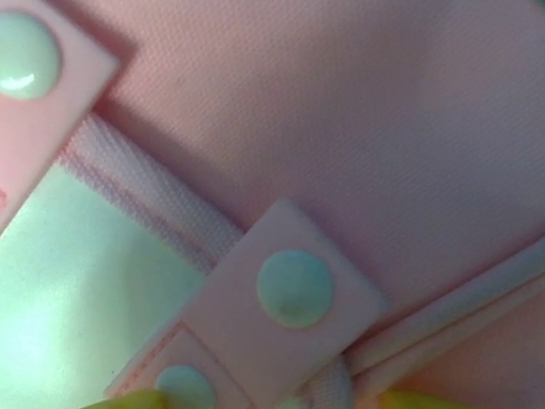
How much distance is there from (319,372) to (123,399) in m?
0.034

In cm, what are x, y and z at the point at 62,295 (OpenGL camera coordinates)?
(-3.9, -1.7, -8.8)

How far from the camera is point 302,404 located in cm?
8.3

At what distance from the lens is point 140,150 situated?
0.080m

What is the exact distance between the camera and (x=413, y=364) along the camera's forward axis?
0.269ft

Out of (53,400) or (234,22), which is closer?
(234,22)

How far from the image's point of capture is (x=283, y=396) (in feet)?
0.259

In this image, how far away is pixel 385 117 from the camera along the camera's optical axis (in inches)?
2.97

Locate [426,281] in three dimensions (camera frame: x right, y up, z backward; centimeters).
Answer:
(2.5, -1.3, -7.9)

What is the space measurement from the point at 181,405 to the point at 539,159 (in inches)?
2.79

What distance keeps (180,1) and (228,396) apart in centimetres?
6.4

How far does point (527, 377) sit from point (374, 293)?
0.107 ft

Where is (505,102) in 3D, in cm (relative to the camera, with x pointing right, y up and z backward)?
(3.5, 1.5, -7.3)

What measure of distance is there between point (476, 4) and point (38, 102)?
6.6 centimetres

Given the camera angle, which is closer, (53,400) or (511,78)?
(511,78)

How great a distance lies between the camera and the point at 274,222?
0.076 m

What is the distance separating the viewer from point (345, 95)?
0.246 feet

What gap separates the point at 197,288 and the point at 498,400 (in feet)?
0.189

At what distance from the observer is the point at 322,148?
77 mm

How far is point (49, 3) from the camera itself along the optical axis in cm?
7.4
